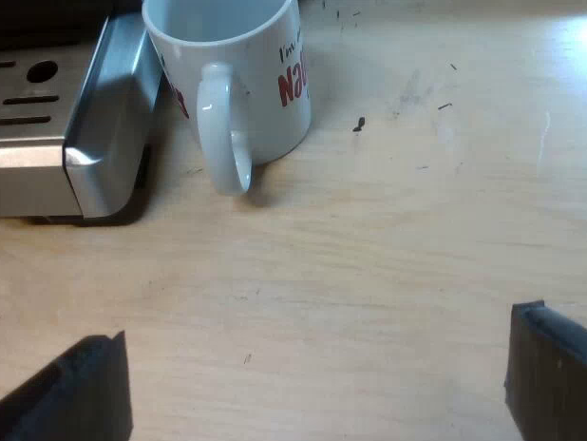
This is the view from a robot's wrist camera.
Given 42 centimetres, is the white mug @ (246,77) nearer the camera than that? Yes or no?

Yes.

distance from camera to the spot at (187,151)? No need to be exact. Spell it out.

Thirty-eight centimetres.

Tell me how far it is between the white mug @ (246,77) and the spot at (339,220). No need to be exact. Spell it out.

Nine centimetres.

How big is the depth gap between the spot at (436,94) and the spot at (201,273)? No need to be exact. Spell it out.

Six centimetres.

